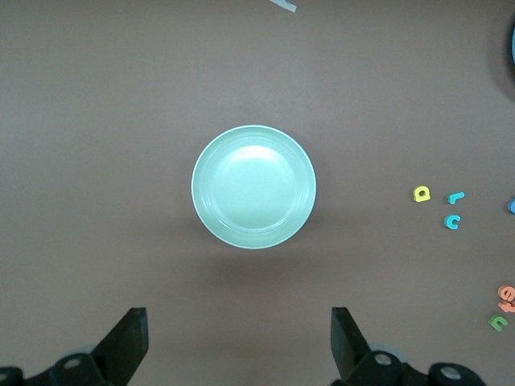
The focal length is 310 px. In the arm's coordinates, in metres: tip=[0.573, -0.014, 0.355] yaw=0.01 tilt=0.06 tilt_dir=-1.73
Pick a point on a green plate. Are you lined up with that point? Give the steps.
Green plate: pixel (254, 182)
Going straight down, the gripper lands at: (256, 201)
Offset right in the image ≈ -0.002 m
Offset up in the image ≈ 0.031 m
Image right, in the arm's axes = (cos(yaw), sin(yaw)) = (cos(0.01), sin(0.01)) = (1.000, 0.010)
Image up, in the arm's axes = (-sin(yaw), cos(yaw)) = (-0.010, 1.000)
Move = offset right · image right + offset up · image up = -0.002 · (1.000, 0.010) + 0.031 · (-0.010, 1.000) = (-0.002, 0.031) m
Goal = tip + move = (0.573, -0.014) + (-0.002, 0.031) = (0.571, 0.017) m
Length of the move = √((-0.002)² + 0.031²) = 0.031 m
Lined up (within 0.02 m)? 0.031 ≥ 0.02, so no
